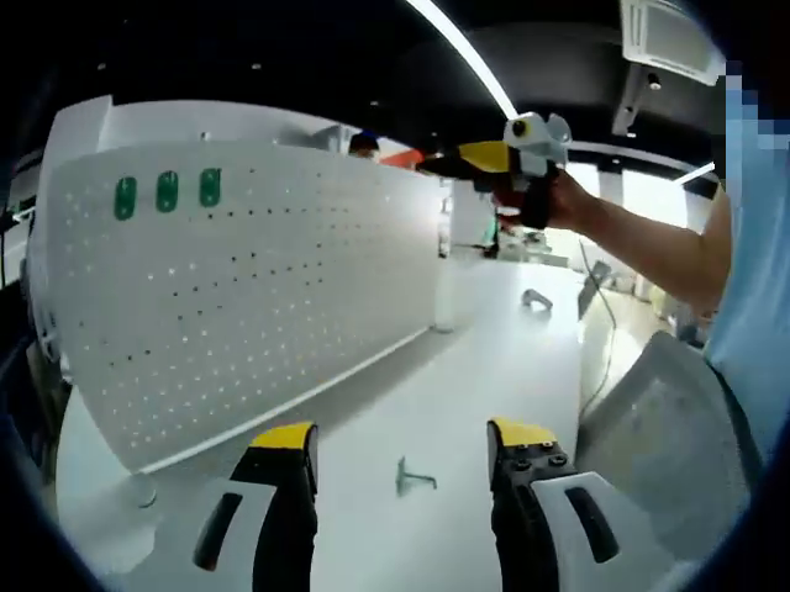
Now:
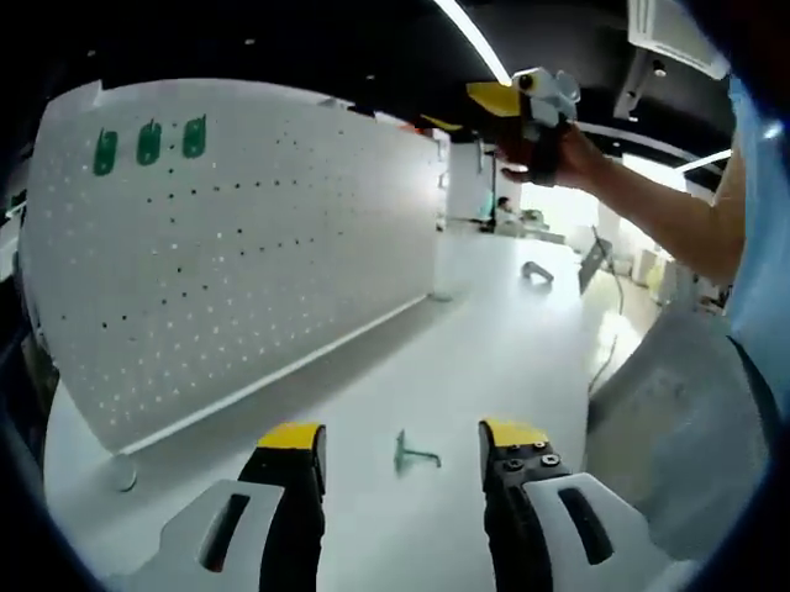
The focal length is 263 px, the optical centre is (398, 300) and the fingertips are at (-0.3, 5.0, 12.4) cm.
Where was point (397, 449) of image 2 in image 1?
[398, 472]
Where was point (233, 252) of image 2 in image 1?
[247, 291]
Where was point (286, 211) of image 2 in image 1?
[296, 250]
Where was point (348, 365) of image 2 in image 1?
[354, 397]
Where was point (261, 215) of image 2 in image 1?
[271, 254]
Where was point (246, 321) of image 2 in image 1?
[261, 358]
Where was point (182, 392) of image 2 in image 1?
[200, 420]
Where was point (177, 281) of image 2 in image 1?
[196, 320]
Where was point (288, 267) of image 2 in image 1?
[298, 303]
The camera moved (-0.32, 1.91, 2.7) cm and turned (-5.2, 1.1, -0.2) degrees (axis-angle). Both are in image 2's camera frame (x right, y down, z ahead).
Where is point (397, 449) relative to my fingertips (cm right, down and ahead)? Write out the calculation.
Same point in image 1: (398, 472)
Lens distortion: too large to triangulate
Estimated depth ~ 23.0 cm
Right of the camera ~ -0.1 cm
Down from the camera ~ 14.6 cm
From the fingertips = (right, down, depth) - fingertips = (-0.1, 14.6, 23.0) - (-0.3, 5.0, 12.4) = (0.2, 9.6, 10.6) cm
If I closed now, would that point be between the fingertips? no
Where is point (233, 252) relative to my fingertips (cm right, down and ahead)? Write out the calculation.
Same point in image 1: (247, 291)
Lens distortion: too large to triangulate
Estimated depth ~ 24.4 cm
Right of the camera ~ -18.1 cm
Down from the camera ~ -5.3 cm
From the fingertips = (right, down, depth) - fingertips = (-18.1, -5.3, 24.4) - (-0.3, 5.0, 12.4) = (-17.8, -10.3, 12.0) cm
If I closed now, would that point be between the fingertips? no
